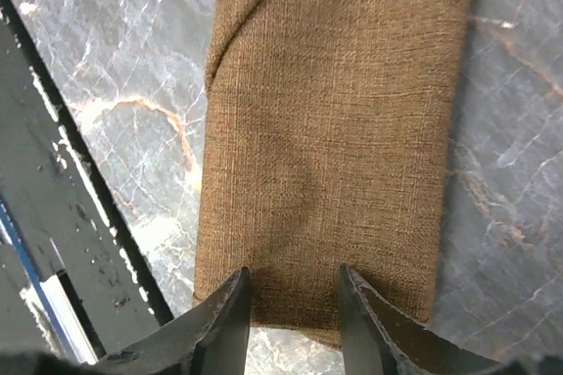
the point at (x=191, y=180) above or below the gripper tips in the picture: above
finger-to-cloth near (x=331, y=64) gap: 7.5 centimetres
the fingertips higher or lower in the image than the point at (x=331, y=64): lower
